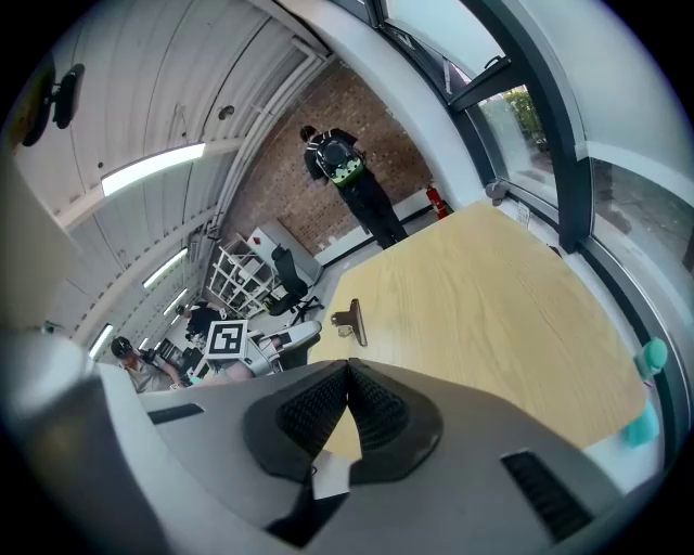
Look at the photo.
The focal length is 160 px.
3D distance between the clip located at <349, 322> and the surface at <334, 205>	261 cm.
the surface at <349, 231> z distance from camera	290 cm.
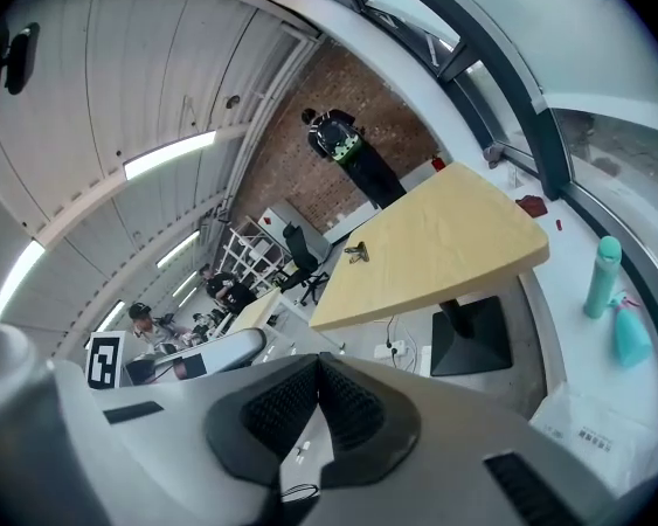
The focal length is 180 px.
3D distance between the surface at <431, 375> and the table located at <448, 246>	80 cm.
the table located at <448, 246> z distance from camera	34 cm.
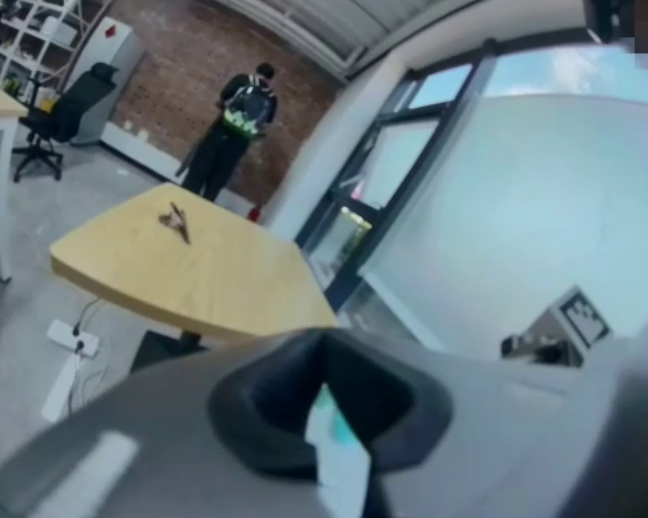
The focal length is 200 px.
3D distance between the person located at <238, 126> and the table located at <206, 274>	144 cm.
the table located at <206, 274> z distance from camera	40 cm.
